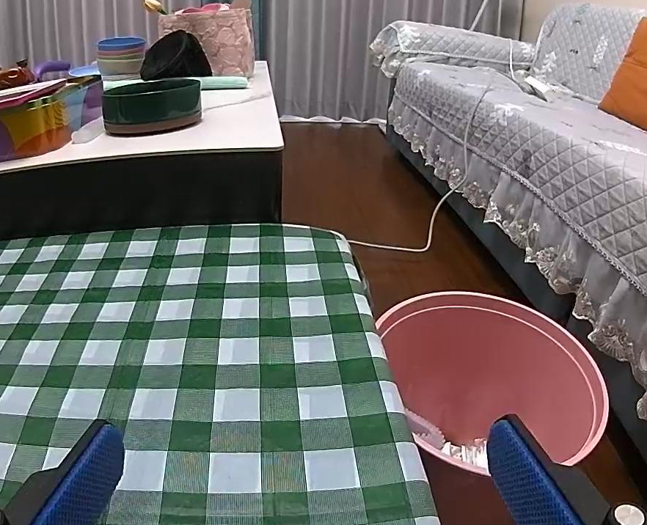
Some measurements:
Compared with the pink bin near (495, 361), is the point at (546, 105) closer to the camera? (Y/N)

N

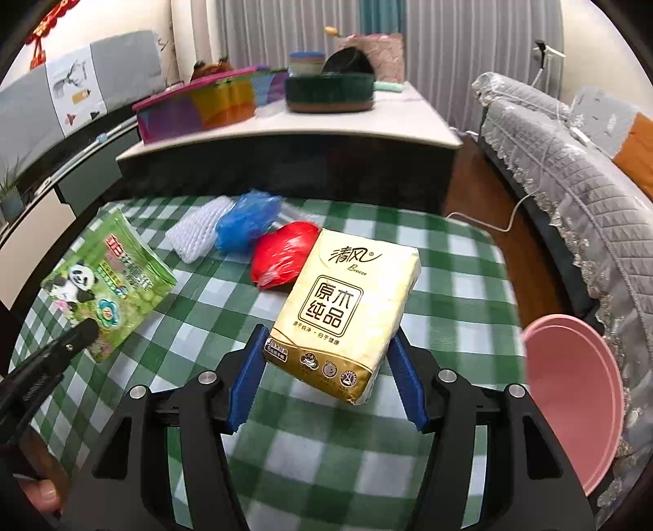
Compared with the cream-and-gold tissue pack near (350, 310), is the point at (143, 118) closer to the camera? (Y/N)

N

